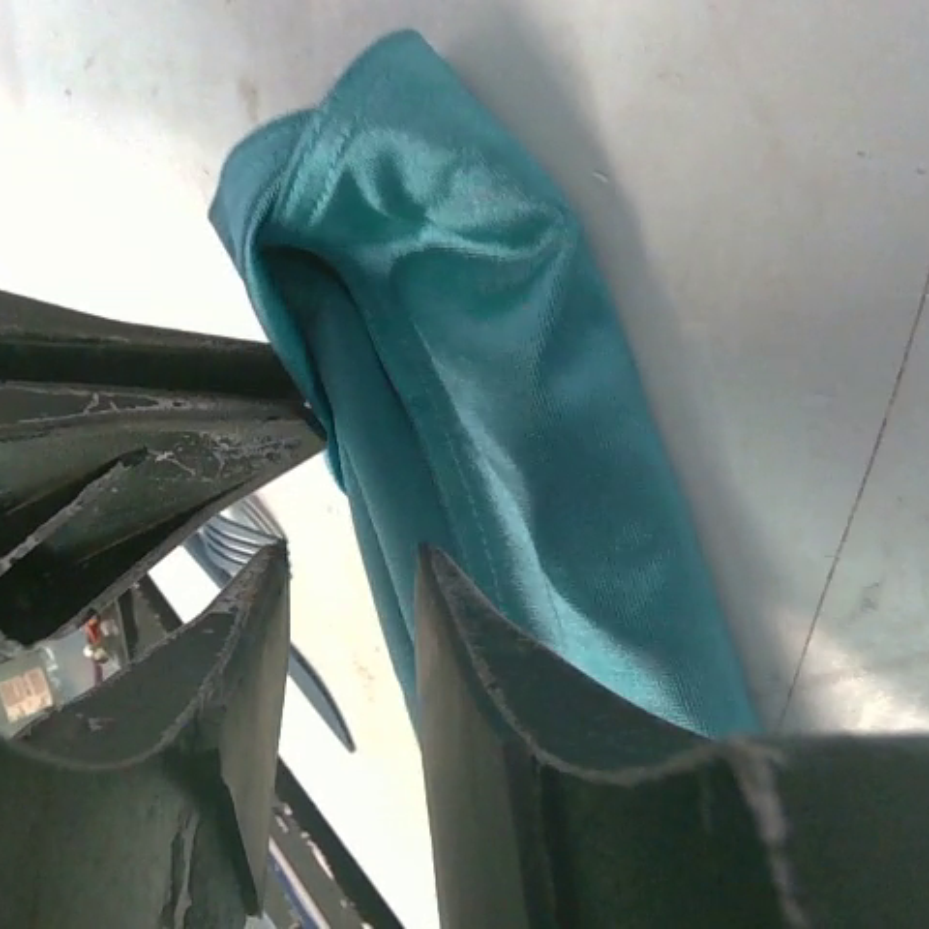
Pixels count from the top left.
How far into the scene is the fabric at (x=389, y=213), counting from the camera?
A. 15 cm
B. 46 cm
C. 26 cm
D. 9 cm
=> A.
